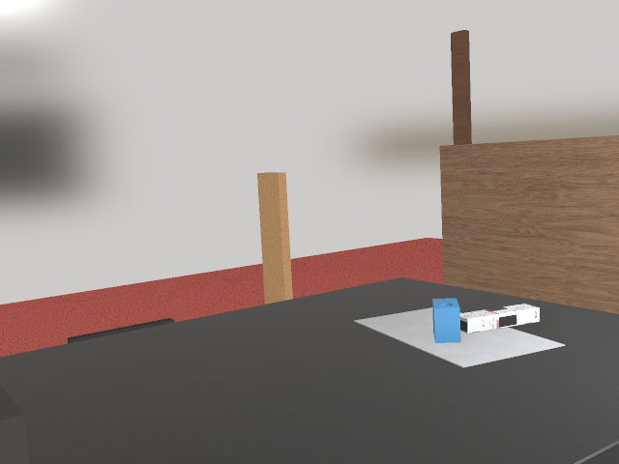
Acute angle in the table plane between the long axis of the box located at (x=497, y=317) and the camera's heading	69 degrees
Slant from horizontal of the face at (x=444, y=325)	90 degrees
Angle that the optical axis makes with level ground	6 degrees
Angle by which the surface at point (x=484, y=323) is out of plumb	0 degrees
